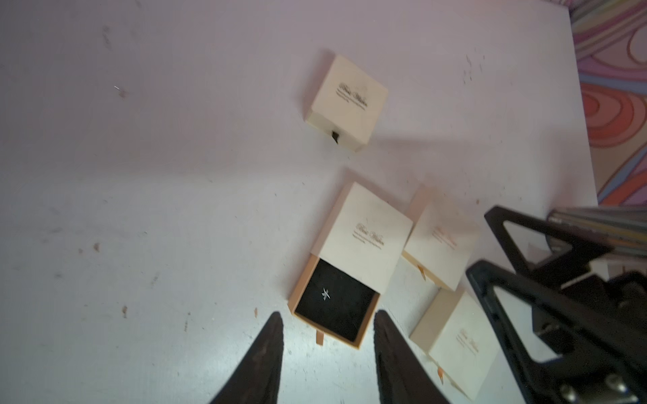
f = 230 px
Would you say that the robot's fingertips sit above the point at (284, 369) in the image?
yes

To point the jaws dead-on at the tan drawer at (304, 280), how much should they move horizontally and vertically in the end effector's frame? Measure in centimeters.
left by 2.3cm, down by 10.0cm

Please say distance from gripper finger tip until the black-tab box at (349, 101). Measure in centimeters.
23.8cm

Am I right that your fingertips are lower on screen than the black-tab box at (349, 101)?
yes

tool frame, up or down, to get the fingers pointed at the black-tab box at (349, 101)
up

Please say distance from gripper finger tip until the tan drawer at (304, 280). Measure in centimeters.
16.0cm

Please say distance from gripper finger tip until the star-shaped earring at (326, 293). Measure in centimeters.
16.7cm

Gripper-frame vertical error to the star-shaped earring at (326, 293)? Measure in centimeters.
down by 11.7cm

